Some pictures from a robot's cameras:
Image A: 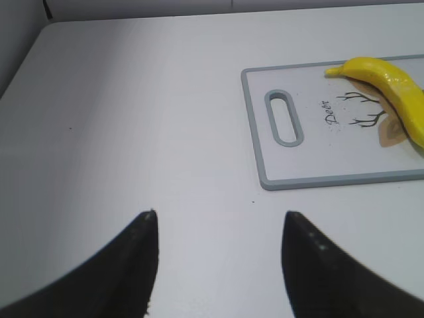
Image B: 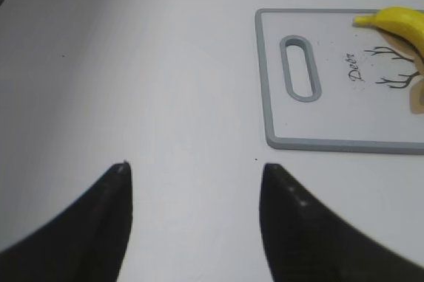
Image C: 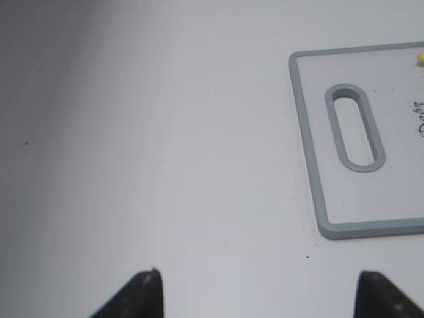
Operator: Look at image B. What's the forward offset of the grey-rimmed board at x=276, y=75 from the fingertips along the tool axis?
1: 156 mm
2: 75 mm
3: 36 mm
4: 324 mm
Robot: 4: 324 mm
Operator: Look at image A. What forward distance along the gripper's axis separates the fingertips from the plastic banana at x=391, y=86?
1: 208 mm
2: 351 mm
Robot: 2: 351 mm
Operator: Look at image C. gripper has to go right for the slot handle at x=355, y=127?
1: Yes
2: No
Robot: 1: Yes
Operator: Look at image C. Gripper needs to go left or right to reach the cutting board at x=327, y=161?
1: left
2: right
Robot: 2: right
